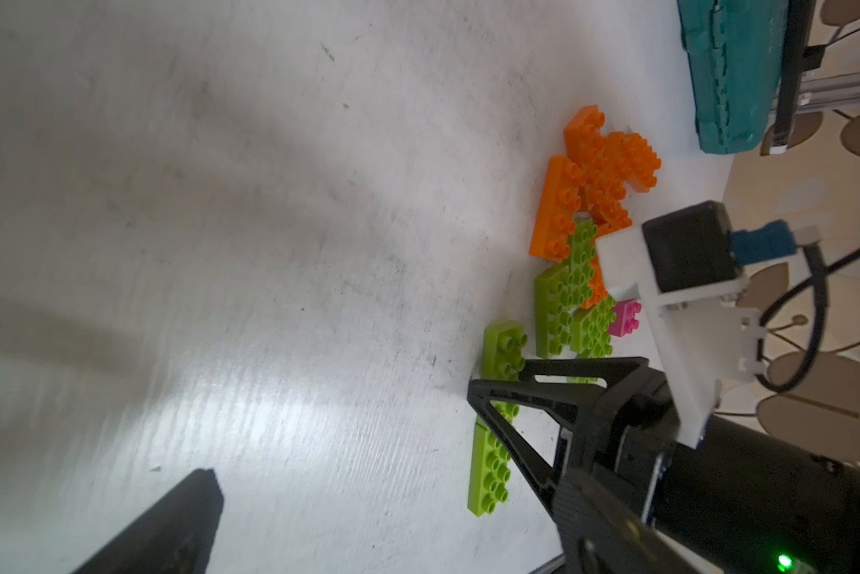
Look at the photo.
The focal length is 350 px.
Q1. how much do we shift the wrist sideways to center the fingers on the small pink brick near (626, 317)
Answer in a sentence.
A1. The left-right offset of the small pink brick near (626, 317) with respect to the end effector is 227 millimetres to the right.

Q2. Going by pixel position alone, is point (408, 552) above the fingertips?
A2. No.

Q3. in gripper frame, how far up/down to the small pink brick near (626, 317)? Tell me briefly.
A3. Shift 84 millimetres down.

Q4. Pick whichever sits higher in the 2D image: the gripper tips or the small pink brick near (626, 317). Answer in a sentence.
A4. In the 2D image, the small pink brick near (626, 317) appears higher than the gripper tips.

